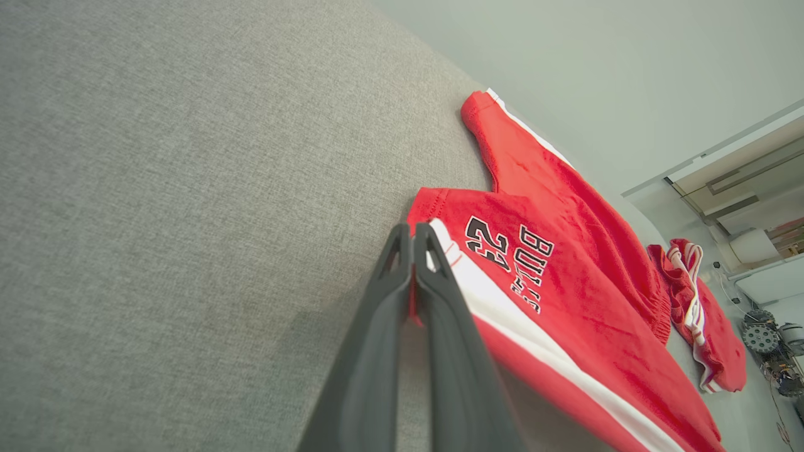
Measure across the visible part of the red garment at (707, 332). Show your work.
Physical size ≈ 19.3 cm
Endpoints: (671, 248), (733, 391)
Apparent size = √((733 - 671)² + (391 - 248)²) = 156 px
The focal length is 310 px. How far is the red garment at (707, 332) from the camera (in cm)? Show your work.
Depth = focal length · physical size / apparent size = 310 · 19.3 / 156 = 38.4 cm
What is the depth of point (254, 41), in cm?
19.4
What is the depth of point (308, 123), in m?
0.186
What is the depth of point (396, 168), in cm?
20.9
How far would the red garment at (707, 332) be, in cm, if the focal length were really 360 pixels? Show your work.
Depth = focal length · physical size / apparent size = 360 · 19.3 / 156 = 44.5 cm
